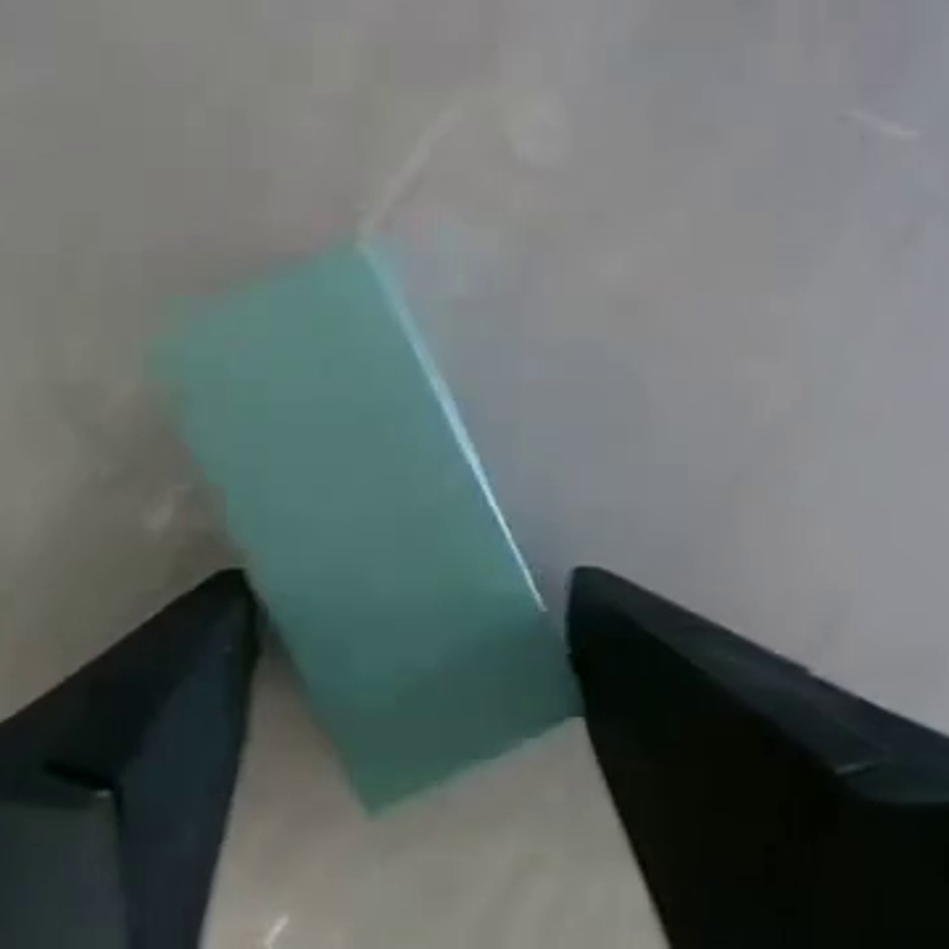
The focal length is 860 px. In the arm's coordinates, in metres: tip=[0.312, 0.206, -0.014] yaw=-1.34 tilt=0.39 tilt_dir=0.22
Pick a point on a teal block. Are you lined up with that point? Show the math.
Teal block: at (362, 502)
Going straight down, the gripper lands at: (431, 613)
Gap right in the picture ~ -0.009 m
Gap up in the picture ~ 0.014 m
Picture right, in the arm's axes = (cos(yaw), sin(yaw)) = (cos(-1.34), sin(-1.34)) = (0.229, -0.973)
Picture up, in the arm's axes = (-sin(yaw), cos(yaw)) = (0.973, 0.229)
Move = gap right * picture right + gap up * picture up = -0.009 * (0.229, -0.973) + 0.014 * (0.973, 0.229) = (0.012, 0.012) m
Goal = tip + move = (0.312, 0.206) + (0.012, 0.012) = (0.324, 0.218) m
Length of the move = sqrt(0.012**2 + 0.012**2) = 0.017 m
Lined up (within 0.02 m)? 0.017 < 0.02, so yes
